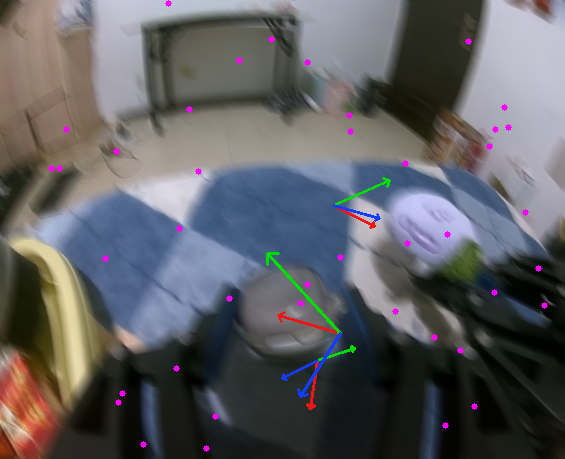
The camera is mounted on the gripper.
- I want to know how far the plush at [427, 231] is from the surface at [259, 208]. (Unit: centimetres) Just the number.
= 13.9
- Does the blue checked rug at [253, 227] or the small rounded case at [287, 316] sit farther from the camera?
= blue checked rug
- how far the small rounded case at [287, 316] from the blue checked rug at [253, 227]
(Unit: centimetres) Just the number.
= 11.0
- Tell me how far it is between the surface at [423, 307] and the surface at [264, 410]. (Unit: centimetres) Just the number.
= 13.9
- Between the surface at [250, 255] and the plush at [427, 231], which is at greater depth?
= surface at [250, 255]
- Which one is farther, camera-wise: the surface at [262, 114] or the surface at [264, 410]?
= surface at [262, 114]
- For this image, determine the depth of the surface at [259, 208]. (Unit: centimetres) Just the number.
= 21.3
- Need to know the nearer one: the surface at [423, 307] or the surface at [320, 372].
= surface at [320, 372]
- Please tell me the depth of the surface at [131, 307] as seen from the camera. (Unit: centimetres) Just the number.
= 14.0
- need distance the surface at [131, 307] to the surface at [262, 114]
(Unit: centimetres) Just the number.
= 182.3
